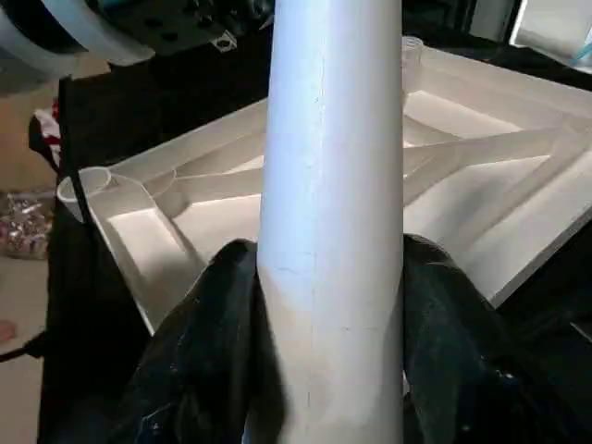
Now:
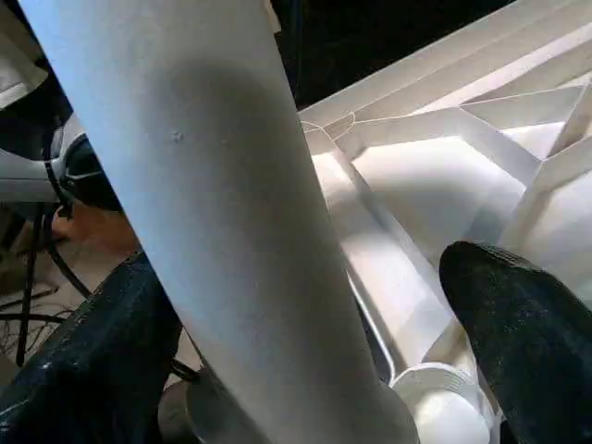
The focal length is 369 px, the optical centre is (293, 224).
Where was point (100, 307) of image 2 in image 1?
on the gripper
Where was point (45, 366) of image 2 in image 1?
on the gripper
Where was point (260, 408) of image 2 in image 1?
out of view
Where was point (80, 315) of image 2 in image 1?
on the gripper
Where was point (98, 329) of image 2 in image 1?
on the gripper
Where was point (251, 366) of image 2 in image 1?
out of view
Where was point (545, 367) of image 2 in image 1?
on the gripper
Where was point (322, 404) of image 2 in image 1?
out of view
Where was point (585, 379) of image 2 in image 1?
on the gripper
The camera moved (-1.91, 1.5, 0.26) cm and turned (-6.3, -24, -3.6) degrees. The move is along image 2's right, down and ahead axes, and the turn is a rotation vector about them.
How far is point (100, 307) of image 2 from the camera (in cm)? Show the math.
Same point in image 1: it moves with the camera, so can't triangulate
Estimated depth ≈ 6.6 cm
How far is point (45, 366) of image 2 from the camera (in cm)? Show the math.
Same point in image 1: it moves with the camera, so can't triangulate
Estimated depth ≈ 5.4 cm
